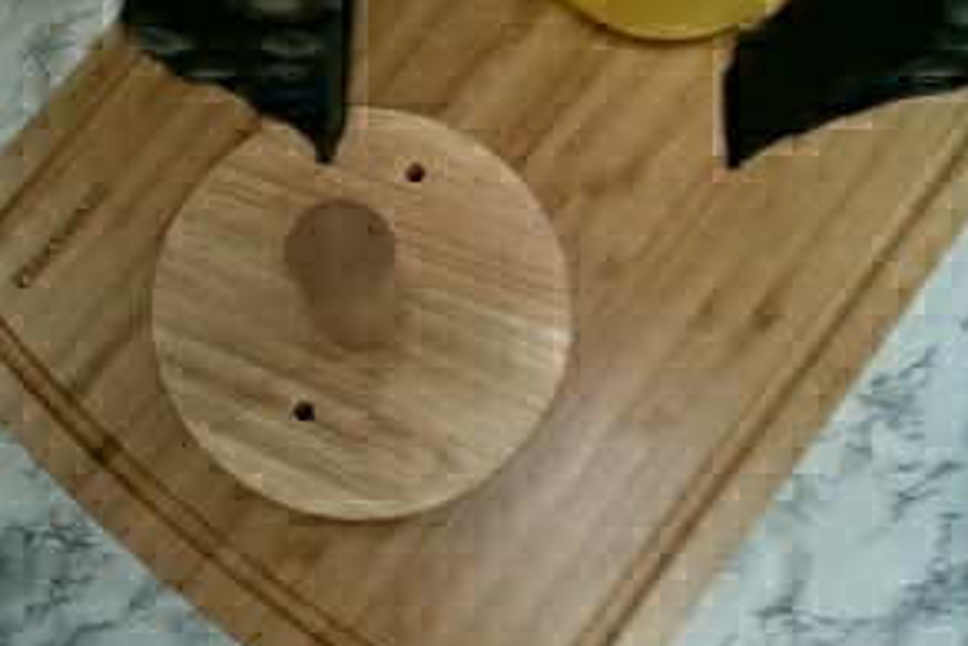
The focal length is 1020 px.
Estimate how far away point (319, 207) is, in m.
0.282
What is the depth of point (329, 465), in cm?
33.4
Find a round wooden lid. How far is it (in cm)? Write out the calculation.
Pixel: (369, 415)
Edges: (154, 314), (568, 314)
Apparent size = 568 - 154 = 414 px
Physical size ≈ 13.9 cm
Depth = focal length · physical size / apparent size = 1020 · 13.9 / 414 = 34.2 cm
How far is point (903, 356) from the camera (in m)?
0.371
